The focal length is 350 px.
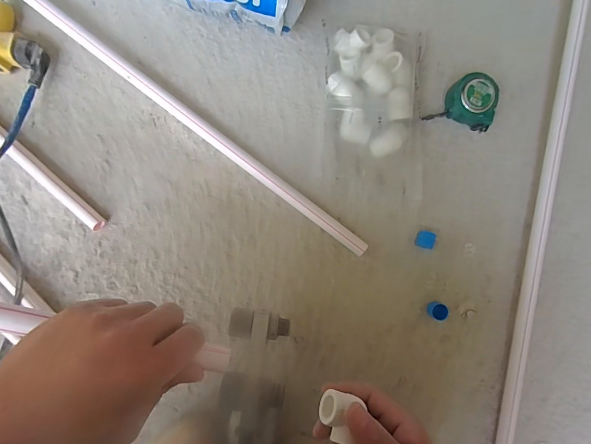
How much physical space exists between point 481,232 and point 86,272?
55.0 centimetres

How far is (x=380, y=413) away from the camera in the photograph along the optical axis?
314mm

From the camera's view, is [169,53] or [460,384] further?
[169,53]

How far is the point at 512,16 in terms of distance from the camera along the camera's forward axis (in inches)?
20.80

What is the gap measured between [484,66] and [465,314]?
36.2cm

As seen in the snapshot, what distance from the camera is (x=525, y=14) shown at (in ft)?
1.735

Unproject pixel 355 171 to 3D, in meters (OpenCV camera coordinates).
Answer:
(0.085, -0.069, 0.491)

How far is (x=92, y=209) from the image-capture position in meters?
0.489

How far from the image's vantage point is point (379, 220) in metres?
0.488

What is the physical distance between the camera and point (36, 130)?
499 mm

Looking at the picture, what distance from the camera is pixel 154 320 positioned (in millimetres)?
253

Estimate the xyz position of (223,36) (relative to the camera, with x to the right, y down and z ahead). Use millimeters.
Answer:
(-102, -266, 522)

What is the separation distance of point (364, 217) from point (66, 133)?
1.404 feet

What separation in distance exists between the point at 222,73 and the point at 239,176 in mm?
152

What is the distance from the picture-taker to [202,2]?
16.76 inches

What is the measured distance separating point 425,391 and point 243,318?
0.908ft

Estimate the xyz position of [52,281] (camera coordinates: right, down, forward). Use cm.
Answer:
(-32.6, 8.2, 48.2)

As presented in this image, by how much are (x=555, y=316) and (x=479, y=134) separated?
0.278 m

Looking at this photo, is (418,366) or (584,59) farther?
(584,59)

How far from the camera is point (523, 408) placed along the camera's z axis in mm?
471
